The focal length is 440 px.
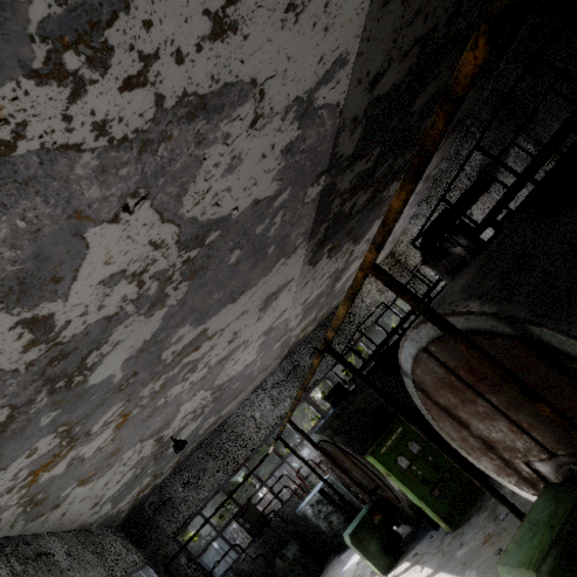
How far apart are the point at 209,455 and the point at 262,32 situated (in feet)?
54.0

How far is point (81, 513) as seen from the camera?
11.0 m

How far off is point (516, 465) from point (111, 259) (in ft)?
19.1

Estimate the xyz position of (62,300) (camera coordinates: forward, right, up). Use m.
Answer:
(5.04, -2.62, -0.16)

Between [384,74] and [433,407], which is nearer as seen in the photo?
[433,407]

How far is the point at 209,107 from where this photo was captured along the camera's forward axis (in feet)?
16.4

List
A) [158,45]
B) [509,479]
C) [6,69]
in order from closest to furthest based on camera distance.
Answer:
[6,69] → [158,45] → [509,479]

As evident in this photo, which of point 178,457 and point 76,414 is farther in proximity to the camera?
point 178,457

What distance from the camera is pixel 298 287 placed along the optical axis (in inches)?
520

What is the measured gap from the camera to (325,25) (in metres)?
5.80

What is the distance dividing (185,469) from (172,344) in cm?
1129

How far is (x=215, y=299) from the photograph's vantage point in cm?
871

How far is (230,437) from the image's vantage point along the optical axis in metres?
18.3

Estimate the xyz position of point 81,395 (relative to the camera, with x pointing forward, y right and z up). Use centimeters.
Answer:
(684, -335, -174)

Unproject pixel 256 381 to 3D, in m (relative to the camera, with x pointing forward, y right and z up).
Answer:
(18.42, -1.38, -4.06)

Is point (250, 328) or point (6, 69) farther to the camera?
point (250, 328)

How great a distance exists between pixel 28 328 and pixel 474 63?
485cm

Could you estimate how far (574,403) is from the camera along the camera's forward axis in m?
4.22

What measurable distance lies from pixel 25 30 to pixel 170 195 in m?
2.44

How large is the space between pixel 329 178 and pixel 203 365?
536 centimetres

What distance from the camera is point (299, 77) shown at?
6.06 meters

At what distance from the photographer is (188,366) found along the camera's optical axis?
10061 millimetres

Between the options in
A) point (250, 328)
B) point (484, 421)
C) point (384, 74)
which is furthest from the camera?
point (250, 328)
